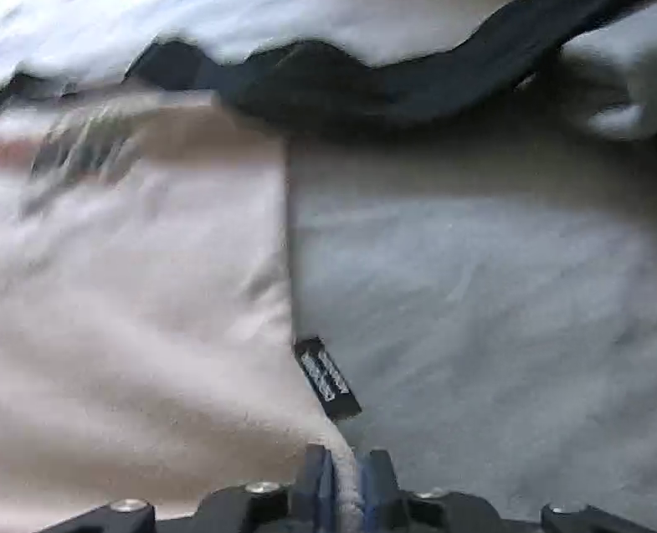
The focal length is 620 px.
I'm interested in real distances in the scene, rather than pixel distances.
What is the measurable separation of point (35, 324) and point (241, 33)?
372mm

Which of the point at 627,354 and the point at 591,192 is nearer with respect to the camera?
the point at 627,354

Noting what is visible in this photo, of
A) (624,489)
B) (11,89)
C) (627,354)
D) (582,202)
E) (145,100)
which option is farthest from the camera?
(11,89)

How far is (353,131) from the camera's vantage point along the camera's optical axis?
339mm

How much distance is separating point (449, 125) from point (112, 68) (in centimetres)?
32.3

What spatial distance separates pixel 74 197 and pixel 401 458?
0.242 metres

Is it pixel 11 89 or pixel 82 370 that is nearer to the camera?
pixel 82 370

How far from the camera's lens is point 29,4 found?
851 mm

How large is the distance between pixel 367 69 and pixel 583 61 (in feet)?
0.565

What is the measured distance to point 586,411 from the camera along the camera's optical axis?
19.0cm

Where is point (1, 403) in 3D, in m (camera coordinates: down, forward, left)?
(0.048, 0.201, 0.120)

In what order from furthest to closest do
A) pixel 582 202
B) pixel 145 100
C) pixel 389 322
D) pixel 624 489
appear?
pixel 145 100 → pixel 582 202 → pixel 389 322 → pixel 624 489

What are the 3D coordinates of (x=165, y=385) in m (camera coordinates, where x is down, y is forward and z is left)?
(0.038, 0.192, 0.053)

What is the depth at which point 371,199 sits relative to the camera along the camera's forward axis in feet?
0.987

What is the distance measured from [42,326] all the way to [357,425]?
140mm

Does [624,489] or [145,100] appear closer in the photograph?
[624,489]

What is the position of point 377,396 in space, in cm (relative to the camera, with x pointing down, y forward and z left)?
(4.4, 20.9, -1.7)

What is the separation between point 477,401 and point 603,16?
22.0 cm

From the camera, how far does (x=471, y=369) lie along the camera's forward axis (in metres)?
0.212

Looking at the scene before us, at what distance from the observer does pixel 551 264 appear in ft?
0.812

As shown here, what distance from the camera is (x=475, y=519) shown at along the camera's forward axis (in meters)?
0.084

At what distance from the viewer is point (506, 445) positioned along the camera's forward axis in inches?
7.30

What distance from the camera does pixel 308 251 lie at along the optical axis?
27.5 cm
